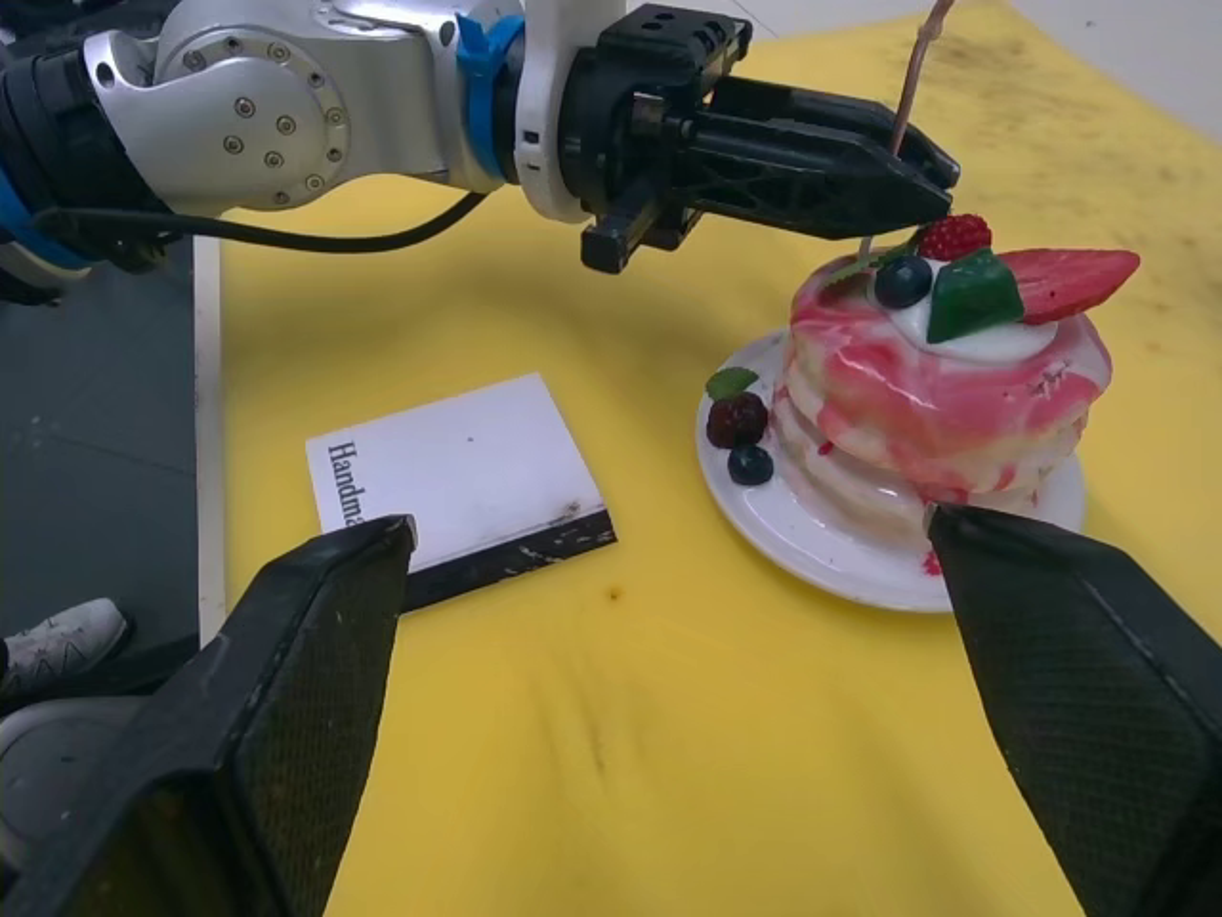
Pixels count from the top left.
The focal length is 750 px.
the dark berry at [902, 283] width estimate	0.015 meters
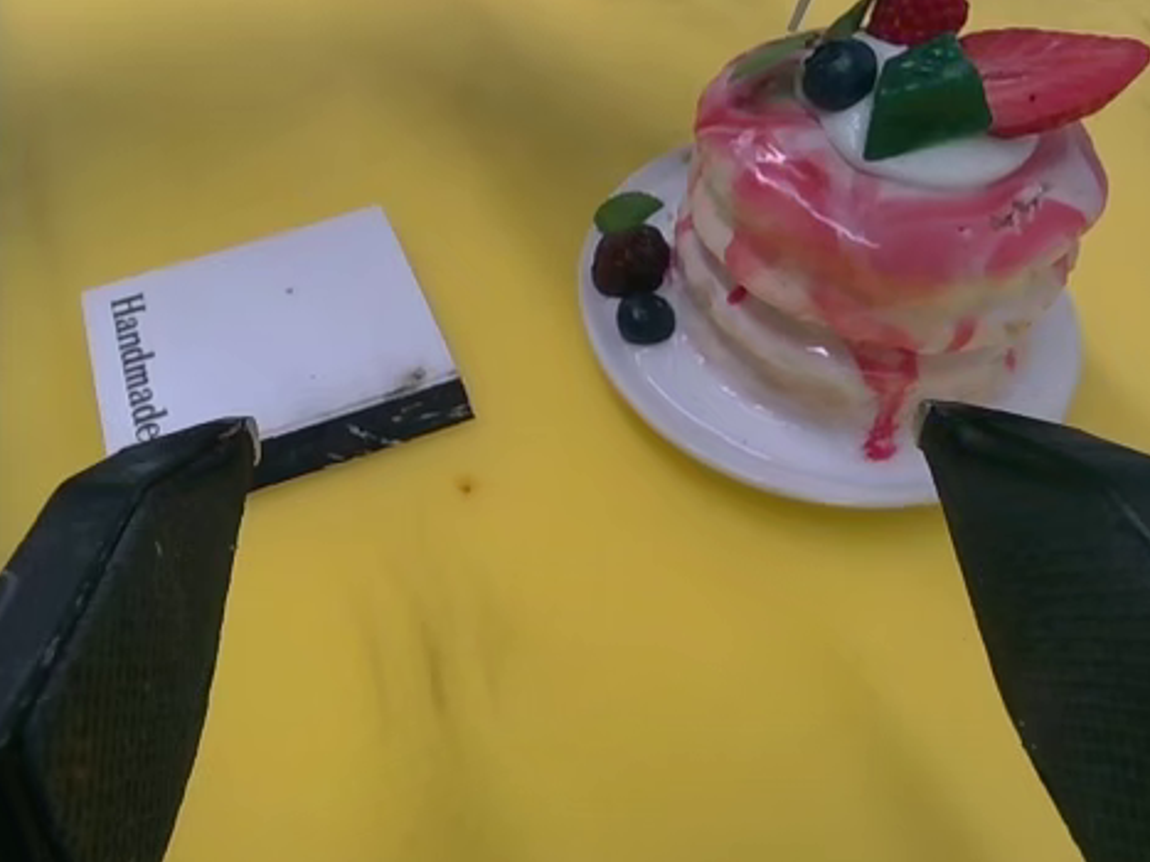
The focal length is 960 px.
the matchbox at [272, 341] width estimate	0.085 meters
